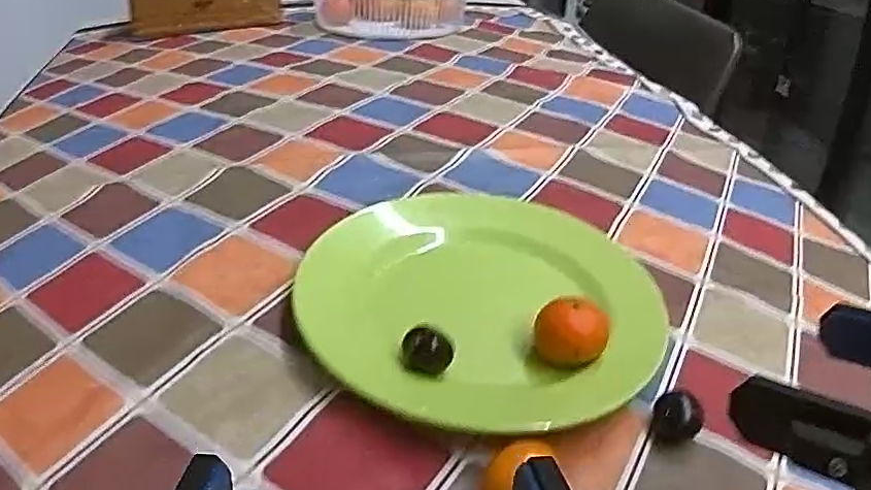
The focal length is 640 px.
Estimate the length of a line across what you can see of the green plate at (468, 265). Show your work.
Actual span ≈ 21.6 cm
Edges: (291, 293), (667, 335)
Span in pixels = √((667 - 291)² + (335 - 293)²) = 378 px
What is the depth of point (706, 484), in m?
0.28
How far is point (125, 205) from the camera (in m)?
0.48
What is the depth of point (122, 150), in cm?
57.1
